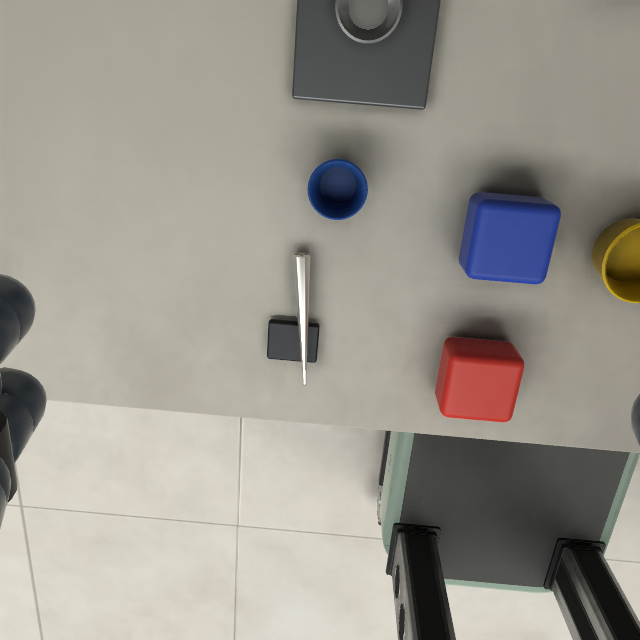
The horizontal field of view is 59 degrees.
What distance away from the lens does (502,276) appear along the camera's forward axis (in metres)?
0.347

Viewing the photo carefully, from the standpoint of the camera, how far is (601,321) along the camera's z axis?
391mm

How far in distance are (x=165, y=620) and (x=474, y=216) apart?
177.3 centimetres

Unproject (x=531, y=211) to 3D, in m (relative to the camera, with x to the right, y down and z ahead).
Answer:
(0.123, -0.063, 0.331)

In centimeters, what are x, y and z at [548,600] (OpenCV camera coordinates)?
(65.2, 80.1, 162.0)

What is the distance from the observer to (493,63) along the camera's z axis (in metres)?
0.332

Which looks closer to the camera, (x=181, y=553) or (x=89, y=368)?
(x=89, y=368)

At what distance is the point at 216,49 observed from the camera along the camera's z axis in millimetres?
336

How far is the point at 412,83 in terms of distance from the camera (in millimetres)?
331

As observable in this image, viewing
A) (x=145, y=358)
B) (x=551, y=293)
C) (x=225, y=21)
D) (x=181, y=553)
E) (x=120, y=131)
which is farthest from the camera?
(x=181, y=553)

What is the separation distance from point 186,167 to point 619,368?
0.329 meters

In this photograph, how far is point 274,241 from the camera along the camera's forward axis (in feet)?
1.243

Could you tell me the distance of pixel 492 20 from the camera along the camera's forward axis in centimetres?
32.4

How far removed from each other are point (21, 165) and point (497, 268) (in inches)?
12.17

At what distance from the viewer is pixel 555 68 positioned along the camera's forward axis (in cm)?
33.2

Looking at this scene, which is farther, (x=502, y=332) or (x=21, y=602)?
(x=21, y=602)

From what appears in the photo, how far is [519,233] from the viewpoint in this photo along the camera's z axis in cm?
33.6

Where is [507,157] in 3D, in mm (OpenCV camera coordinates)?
(116, -101, 352)

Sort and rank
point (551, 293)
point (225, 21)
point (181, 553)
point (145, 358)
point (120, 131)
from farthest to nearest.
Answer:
point (181, 553) → point (145, 358) → point (551, 293) → point (120, 131) → point (225, 21)

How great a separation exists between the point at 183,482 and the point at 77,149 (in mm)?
1291

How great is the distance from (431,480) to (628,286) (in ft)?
2.862

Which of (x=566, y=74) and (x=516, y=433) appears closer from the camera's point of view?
(x=566, y=74)

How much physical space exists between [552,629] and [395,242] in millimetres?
1724
